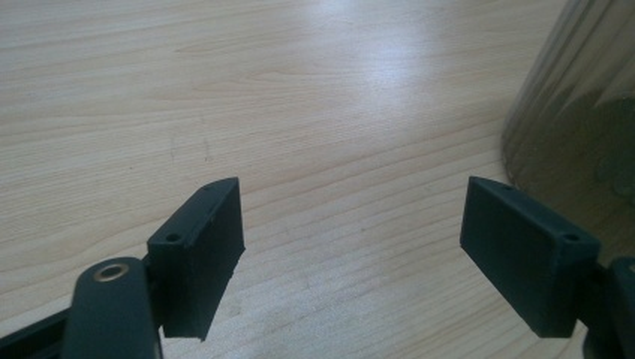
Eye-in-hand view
Checking: how far is the spot at (358,261) from my camera right now? Give it in inches. Roughly is fine.
6 inches
Need depth of the spot at (548,130) from the camera. Give it in inches. Roughly is fine.
6 inches
What's the straight distance from the spot at (17,222) over to the spot at (587,111)? Give it in inches. Roughly is fine.
11 inches
Is the spot at (17,222) at a shallower depth than the spot at (367,325)? Return a boolean.
false
How far does the spot at (111,256) lie from the point of view of this shot? Give it in inches. Roughly is fine.
6 inches
